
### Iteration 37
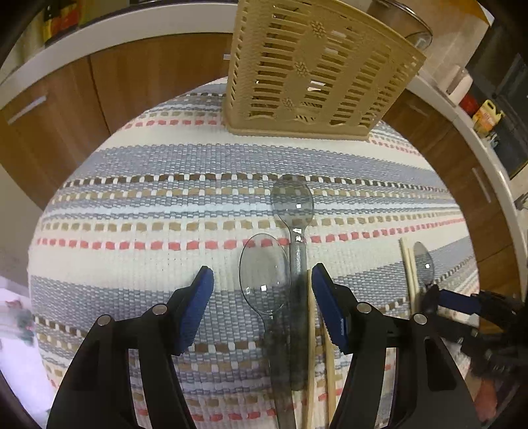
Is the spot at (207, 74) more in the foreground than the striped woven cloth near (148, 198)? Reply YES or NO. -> NO.

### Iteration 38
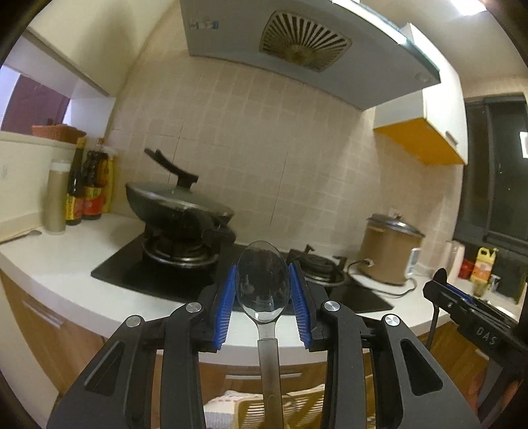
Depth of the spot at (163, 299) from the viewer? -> The camera is 30.4 centimeters from the spot at (163, 299).
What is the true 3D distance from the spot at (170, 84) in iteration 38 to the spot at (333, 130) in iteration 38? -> Roughly 77.4 centimeters.
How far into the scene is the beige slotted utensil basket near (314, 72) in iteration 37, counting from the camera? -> 13.0 centimeters, roughly.
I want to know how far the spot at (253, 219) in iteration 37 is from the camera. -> Roughly 15.0 centimeters.
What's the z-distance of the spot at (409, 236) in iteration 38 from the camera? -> About 61.5 centimeters.
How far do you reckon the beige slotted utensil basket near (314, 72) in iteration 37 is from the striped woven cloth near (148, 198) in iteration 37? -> Looks like 16.5 centimeters.
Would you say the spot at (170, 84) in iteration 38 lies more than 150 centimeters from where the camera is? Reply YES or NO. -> NO.
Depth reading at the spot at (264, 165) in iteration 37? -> It's roughly 17.4 centimeters from the lens.
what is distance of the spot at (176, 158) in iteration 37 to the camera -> Maybe 15.9 centimeters.
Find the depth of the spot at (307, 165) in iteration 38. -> 85.6 centimeters.
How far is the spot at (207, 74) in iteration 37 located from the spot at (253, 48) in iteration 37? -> Just about 22.1 centimeters.
